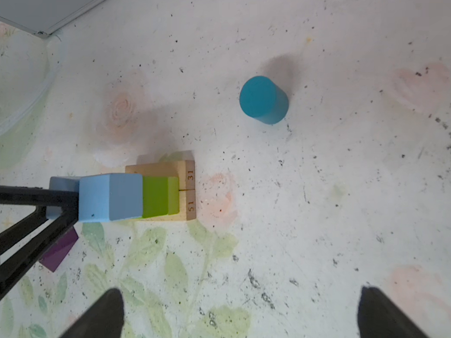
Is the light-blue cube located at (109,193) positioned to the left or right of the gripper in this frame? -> That's left.
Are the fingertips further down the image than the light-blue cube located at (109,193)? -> Yes.
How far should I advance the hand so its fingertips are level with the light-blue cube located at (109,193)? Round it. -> 10 cm from the fingertips.
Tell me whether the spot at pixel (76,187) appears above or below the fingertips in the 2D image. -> The spot at pixel (76,187) appears above the fingertips in the 2D image.
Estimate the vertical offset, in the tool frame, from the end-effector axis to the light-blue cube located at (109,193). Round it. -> It's 3 cm down.
